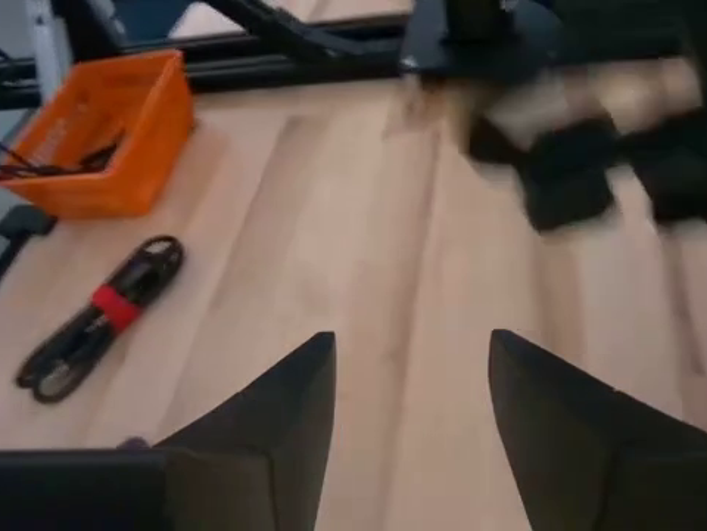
How far away does the surface at (666, 319) sit from the point where this was shot (cm)? Number only.
Answer: 24.3
Estimate depth: the surface at (142, 127). (Unit: cm) Number only.
Answer: 37.1
Camera-to-surface at (495, 61) range (cm)? Number only.
Answer: 36.5
Is the surface at (218, 96) set back farther from the camera than the surface at (83, 260)?
Answer: yes
